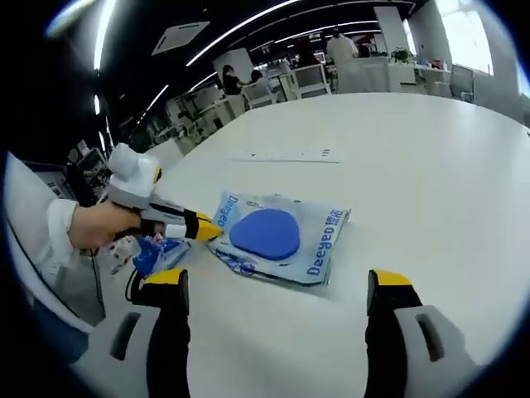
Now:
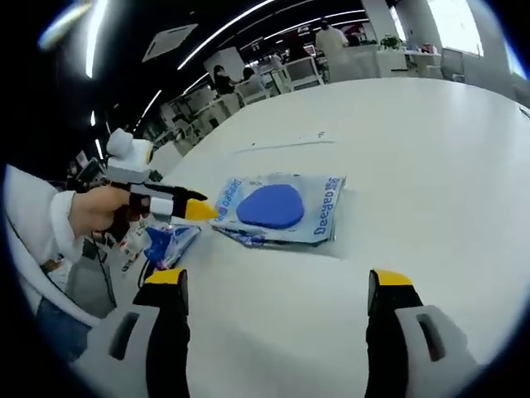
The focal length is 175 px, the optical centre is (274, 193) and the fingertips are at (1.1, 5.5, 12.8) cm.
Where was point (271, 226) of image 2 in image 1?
[262, 256]
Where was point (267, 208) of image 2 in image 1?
[261, 235]
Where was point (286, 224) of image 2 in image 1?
[279, 256]
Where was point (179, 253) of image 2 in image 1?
[167, 269]
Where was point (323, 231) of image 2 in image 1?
[317, 273]
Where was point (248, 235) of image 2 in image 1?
[238, 261]
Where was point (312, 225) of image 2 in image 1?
[306, 262]
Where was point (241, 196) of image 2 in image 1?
[237, 217]
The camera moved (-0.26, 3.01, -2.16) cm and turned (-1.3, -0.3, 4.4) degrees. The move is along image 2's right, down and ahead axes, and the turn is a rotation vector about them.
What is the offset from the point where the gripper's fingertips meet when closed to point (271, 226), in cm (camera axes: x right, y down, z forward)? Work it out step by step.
Match in image 1: (262, 256)
Lens distortion: too large to triangulate
Depth by eye ≈ 22.9 cm
Right of the camera = (x - centre x) * depth / focal length = (271 - 274) * 22.9 / 175 = -0.4 cm
Down from the camera = (y - centre y) * depth / focal length = (226 - 193) * 22.9 / 175 = 4.3 cm
Offset = (right, down, depth) - fingertips = (-0.4, 4.3, 22.9) - (1.1, 5.5, 12.8) = (-1.5, -1.2, 10.1) cm
Between the fingers? no
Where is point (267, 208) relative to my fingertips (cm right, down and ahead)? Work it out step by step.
Match in image 1: (261, 235)
Lens distortion: small
With the camera's turn undone = (261, 235) rotated by (1.3, 0.3, -4.4) degrees = (265, 232)
Shift in y = 232 - 208 = 24 px
Pixels from centre = 232 - 193 = 39 px
Depth = (focal length * move down - pixels from centre * move ahead) / shift = (175 * 3.01 - 39 * (-2.16)) / 24 = (526.75 - (-84.24)) / 24 = 610.99 / 24 = 25.5 cm
Right of the camera = (x - centre x) * depth / focal length = (267 - 274) * 25.5 / 175 = -1.0 cm
Down from the camera = (y - centre y) * depth / focal length = (208 - 193) * 25.5 / 175 = 2.2 cm
Offset = (right, down, depth) - fingertips = (-1.0, 2.2, 25.5) - (1.1, 5.5, 12.8) = (-2.1, -3.3, 12.7) cm
Between the fingers? no
